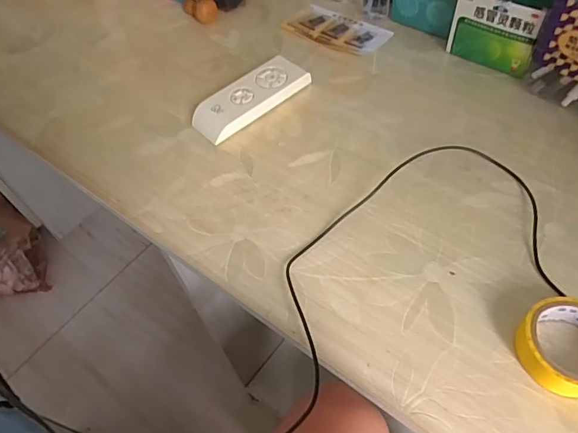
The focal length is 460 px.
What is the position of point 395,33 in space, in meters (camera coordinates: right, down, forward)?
(0.125, -0.215, 0.536)

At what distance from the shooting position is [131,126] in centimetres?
47.1

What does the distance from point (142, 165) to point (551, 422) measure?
38.7 cm

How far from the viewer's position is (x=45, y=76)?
1.720ft

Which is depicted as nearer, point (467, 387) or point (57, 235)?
point (467, 387)

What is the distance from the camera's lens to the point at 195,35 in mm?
567

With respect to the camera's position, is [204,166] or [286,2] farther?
[286,2]

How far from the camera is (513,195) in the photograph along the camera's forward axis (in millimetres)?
388

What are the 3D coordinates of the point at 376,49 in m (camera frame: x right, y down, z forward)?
(0.099, -0.189, 0.519)

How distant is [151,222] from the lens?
1.330 ft

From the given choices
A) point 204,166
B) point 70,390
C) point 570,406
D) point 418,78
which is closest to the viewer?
point 570,406

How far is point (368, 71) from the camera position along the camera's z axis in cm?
49.7

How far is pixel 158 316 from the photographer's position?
3.631ft

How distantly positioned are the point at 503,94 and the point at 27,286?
1114mm

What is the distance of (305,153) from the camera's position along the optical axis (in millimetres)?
433

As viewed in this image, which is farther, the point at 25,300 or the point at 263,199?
the point at 25,300

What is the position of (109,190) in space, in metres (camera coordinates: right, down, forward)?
(-0.167, -0.025, 0.427)

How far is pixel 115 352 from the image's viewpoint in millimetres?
1066

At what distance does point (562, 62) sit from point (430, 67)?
4.93 inches

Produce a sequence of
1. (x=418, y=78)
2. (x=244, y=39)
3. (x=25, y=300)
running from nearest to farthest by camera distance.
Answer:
(x=418, y=78) → (x=244, y=39) → (x=25, y=300)

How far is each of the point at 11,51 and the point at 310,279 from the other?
494 millimetres

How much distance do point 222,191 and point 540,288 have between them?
27.0cm

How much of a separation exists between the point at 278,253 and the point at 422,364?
13.6 cm
